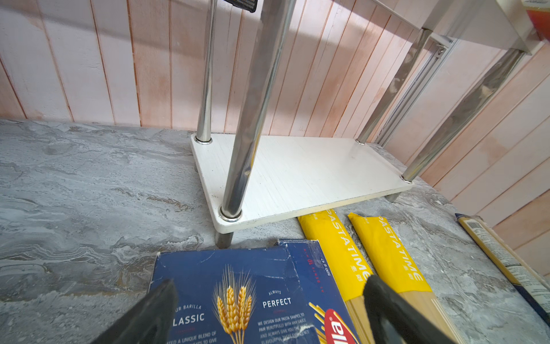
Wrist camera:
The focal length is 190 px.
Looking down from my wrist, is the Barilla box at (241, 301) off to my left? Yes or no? yes
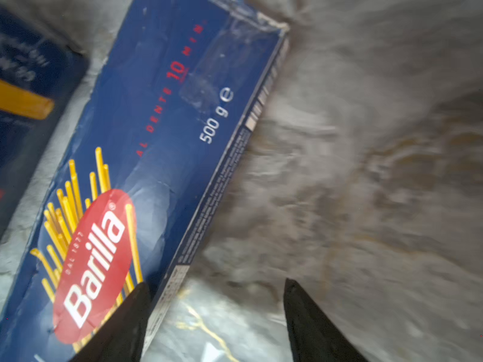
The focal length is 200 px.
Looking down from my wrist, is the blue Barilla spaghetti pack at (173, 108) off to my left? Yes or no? yes
